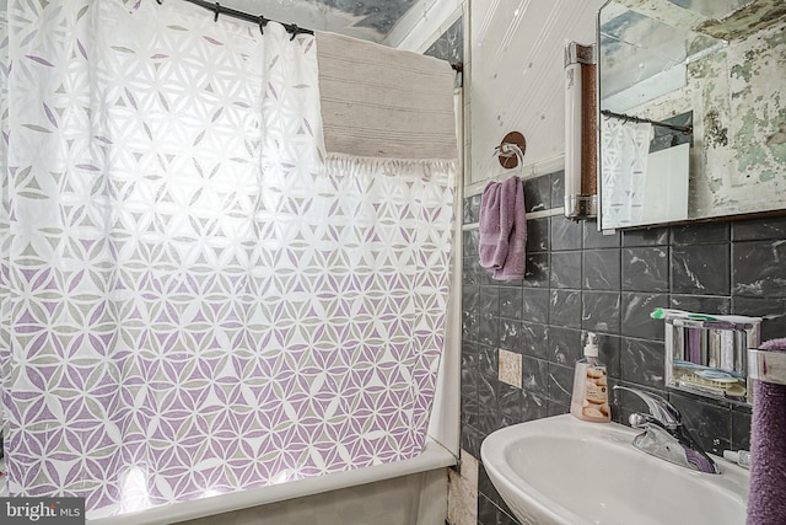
Measured in 3D, the distance from the chrome faucet seen at (667, 434) to the faucet handle seen at (657, 407) is 4.5 cm.
Along the camera's viewing axis, the colorful toiletry bottle is 100.7 cm out.
The distance from the camera to the chrome faucet comes out to 85.2 cm.
For the point at (553, 367) versus the faucet handle, the deeper object is the point at (553, 367).
A string stretched from the point at (581, 444) to the colorful toiletry bottle seen at (591, 386) would measure 12.5 cm.
The z-distance from the camera to the point at (276, 164) is 129.9 cm.
Looking through the camera, the point at (404, 143) is about 143.8 cm away.
